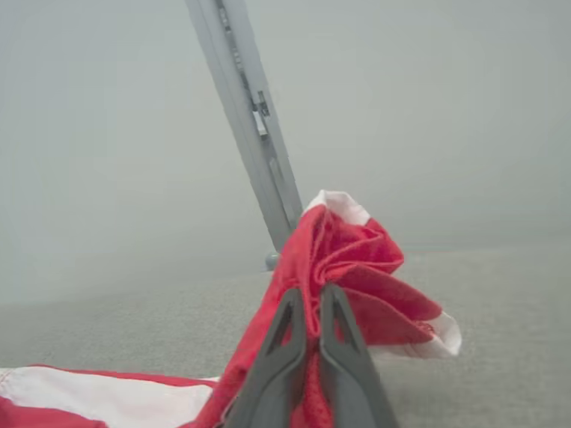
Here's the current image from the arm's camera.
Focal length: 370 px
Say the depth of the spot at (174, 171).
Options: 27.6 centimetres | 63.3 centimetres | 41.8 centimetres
63.3 centimetres
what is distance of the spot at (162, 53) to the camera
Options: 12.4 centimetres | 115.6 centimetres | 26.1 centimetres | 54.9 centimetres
54.9 centimetres
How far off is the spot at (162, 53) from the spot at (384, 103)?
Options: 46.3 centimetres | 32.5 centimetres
32.5 centimetres
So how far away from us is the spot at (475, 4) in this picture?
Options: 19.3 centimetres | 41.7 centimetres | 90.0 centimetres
41.7 centimetres
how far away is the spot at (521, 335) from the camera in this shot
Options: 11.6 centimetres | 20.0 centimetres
20.0 centimetres
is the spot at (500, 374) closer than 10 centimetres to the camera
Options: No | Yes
No
